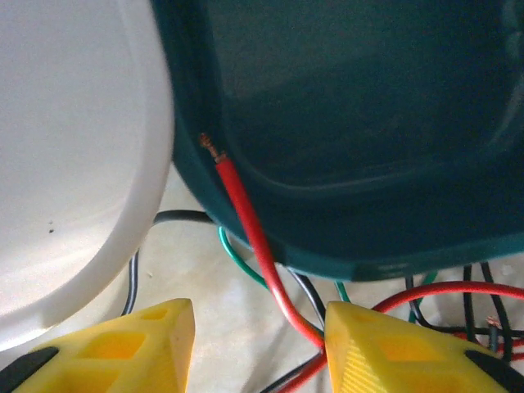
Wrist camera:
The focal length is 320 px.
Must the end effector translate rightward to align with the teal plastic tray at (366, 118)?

yes

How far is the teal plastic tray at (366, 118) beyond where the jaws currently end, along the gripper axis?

69 mm

